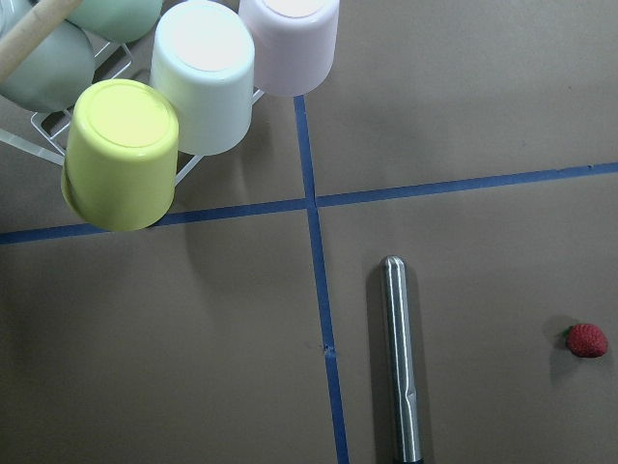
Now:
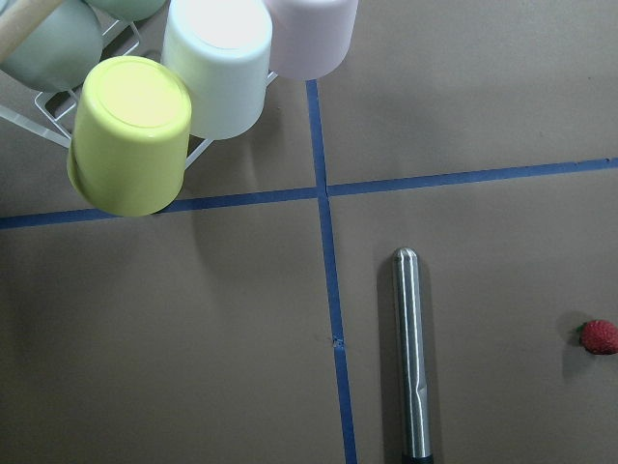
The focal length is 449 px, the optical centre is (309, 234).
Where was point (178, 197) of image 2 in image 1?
[170, 211]
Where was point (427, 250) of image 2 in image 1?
[414, 258]
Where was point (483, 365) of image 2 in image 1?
[471, 370]
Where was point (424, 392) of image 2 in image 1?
[413, 397]
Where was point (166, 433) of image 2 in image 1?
[162, 442]
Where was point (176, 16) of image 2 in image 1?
[161, 41]
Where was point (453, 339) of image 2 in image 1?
[441, 345]
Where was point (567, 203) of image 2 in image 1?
[550, 210]
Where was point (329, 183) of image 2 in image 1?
[318, 194]
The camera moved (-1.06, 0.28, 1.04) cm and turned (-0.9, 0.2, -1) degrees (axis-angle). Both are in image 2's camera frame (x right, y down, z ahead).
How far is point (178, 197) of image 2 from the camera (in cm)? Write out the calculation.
Same point in image 1: (170, 211)
Lens distortion: small
With the camera's turn undone = (170, 211) rotated by (0.9, -0.2, 1) degrees = (169, 201)
Shift in x = 169 - 178 = -9 px, too small to triangulate
Estimated depth ≈ 39.2 cm
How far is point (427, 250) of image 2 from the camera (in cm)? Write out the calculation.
Same point in image 1: (414, 258)
Lens distortion: small
With the camera's turn undone = (414, 258) rotated by (0.9, -0.2, 1) degrees = (412, 253)
Shift in x = 412 - 427 = -15 px
Pixels from centre = 412 - 309 = 103 px
Depth = (focal length · move right - pixels from centre · move ahead) / shift = (449 · (-1.06) - 103 · 1.04) / (-15) = (-475.94 - 107.12) / (-15) = -583.06 / (-15) = 38.9 cm
